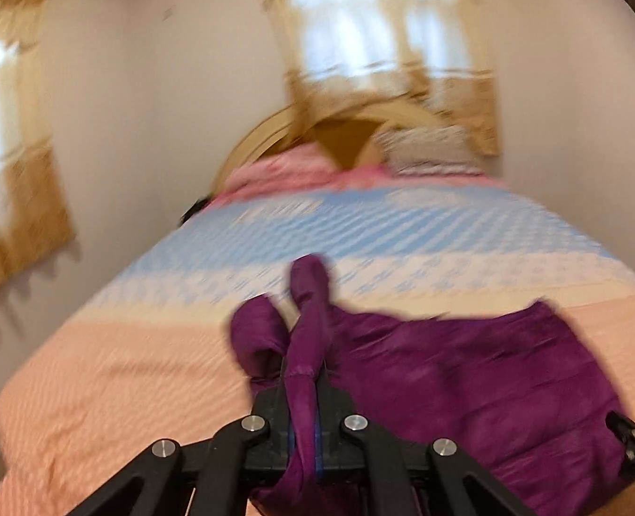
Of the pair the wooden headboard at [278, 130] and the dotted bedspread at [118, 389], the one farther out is the wooden headboard.
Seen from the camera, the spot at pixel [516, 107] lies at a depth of 1.5 metres.
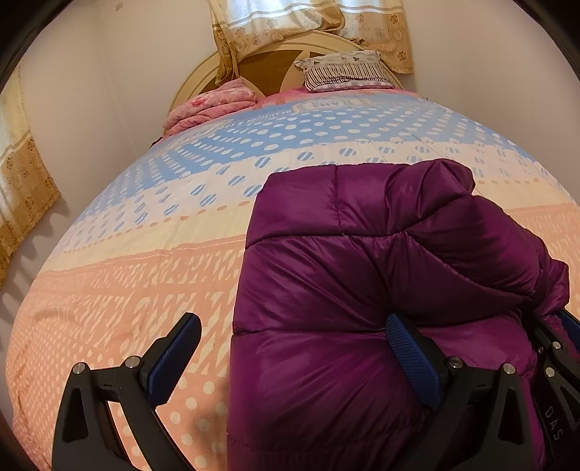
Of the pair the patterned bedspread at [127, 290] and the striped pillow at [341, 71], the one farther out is the striped pillow.
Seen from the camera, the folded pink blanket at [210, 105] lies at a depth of 1.0 metres.
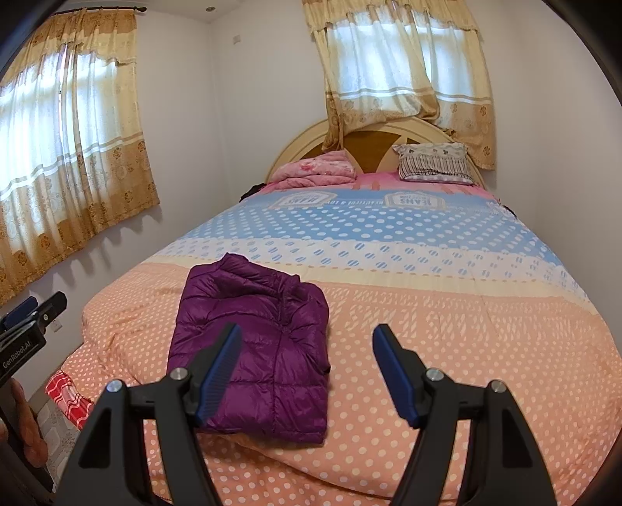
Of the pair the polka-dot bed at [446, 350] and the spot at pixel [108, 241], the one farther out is the spot at pixel [108, 241].
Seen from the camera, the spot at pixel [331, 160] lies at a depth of 1.6 metres.
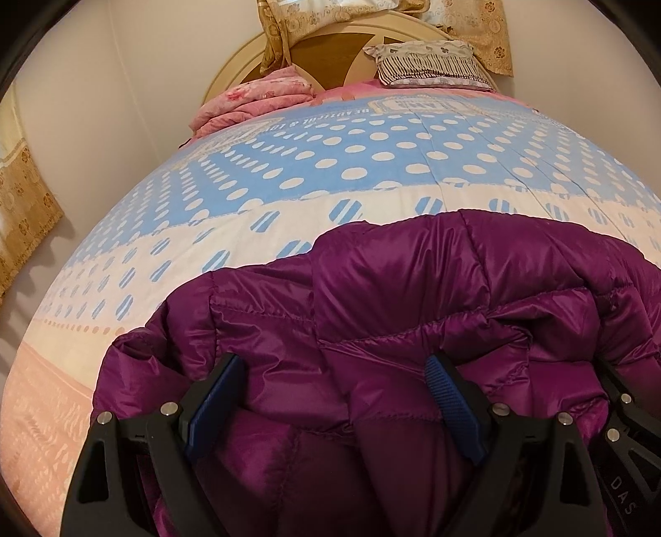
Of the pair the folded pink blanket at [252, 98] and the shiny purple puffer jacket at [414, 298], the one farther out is the folded pink blanket.
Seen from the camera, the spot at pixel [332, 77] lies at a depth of 1.1 metres.
